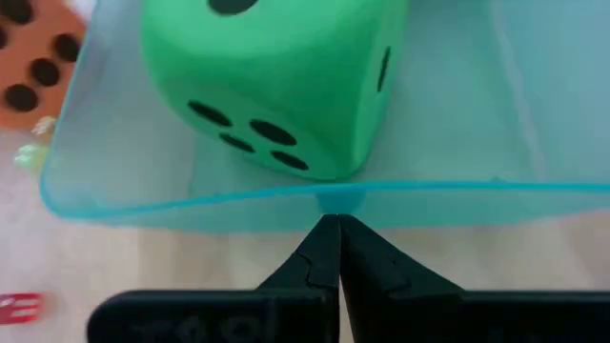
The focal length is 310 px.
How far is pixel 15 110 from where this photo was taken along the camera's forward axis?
0.555 feet

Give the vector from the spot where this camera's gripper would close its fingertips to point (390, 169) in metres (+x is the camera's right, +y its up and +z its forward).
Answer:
(0.031, 0.021, 0.049)

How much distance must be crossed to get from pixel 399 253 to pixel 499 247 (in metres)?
0.089

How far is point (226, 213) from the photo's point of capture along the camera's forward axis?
16.5 centimetres

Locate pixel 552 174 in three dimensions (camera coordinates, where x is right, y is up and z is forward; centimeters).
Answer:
(11.5, 0.0, 14.4)

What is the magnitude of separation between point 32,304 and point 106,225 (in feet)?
0.174

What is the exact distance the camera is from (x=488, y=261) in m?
0.133

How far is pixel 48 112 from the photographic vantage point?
181 mm

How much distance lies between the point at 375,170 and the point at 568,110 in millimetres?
100

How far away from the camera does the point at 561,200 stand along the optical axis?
0.138 metres

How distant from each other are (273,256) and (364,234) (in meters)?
0.077

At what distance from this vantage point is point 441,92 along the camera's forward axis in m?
0.168

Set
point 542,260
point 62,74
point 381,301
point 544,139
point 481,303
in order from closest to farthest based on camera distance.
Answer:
point 481,303 < point 381,301 < point 542,260 < point 544,139 < point 62,74

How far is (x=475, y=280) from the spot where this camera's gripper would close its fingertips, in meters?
0.070

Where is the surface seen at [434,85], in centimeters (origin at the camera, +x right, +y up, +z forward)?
(6.9, 4.9, 17.0)

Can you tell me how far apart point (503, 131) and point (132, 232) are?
0.200 metres

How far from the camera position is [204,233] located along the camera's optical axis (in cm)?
16.3

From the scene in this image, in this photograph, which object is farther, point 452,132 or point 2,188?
point 2,188

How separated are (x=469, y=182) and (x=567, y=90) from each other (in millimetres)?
74

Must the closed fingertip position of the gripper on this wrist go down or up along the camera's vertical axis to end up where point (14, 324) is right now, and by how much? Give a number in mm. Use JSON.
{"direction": "down", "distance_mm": 59}

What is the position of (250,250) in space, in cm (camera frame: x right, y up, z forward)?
(-2.9, -3.8, 15.5)

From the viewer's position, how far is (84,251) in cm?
16.9

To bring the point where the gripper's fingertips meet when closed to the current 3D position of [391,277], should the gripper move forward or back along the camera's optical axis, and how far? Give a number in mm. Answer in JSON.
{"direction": "back", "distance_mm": 47}

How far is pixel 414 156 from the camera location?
0.158 meters

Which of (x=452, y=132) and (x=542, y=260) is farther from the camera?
(x=452, y=132)

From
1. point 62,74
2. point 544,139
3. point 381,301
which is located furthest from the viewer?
point 62,74
